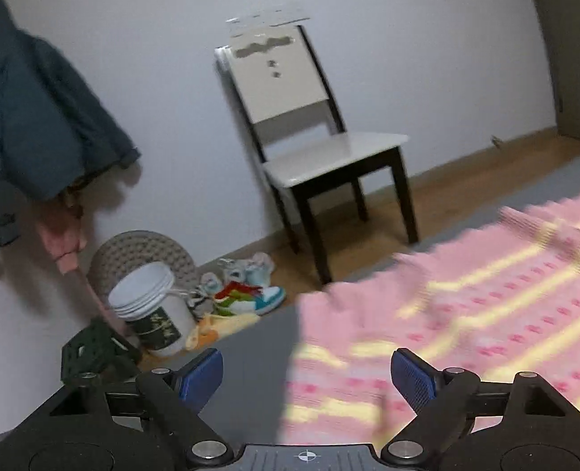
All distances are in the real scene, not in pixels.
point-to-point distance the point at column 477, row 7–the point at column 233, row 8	126 centimeters.
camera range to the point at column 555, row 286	21 centimeters.
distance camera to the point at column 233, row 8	111 centimeters.
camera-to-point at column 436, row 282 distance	27 centimeters.
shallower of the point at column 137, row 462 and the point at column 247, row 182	The point at column 137, row 462.
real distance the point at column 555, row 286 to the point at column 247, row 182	126 centimeters.
